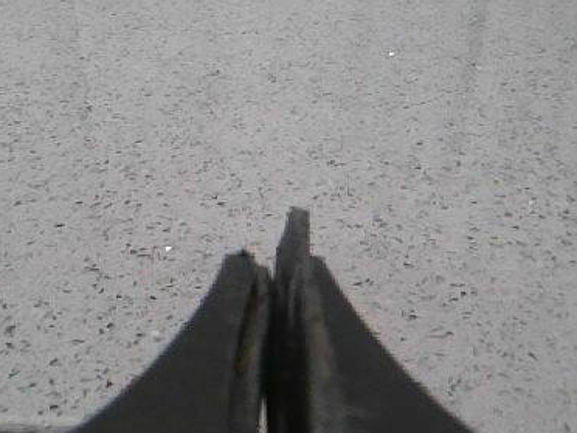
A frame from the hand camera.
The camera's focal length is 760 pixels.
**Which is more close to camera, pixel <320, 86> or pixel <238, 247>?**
pixel <238, 247>

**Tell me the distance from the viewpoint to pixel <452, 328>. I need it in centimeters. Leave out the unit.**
21.5

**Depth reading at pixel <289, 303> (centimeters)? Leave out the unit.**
11.0

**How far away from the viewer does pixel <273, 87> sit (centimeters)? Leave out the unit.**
34.4

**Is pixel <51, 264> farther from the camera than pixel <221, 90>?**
Nope.

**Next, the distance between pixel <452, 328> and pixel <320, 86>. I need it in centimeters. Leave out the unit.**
16.3

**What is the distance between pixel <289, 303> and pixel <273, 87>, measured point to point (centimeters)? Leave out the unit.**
24.5

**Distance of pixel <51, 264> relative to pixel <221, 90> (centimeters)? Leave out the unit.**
13.4

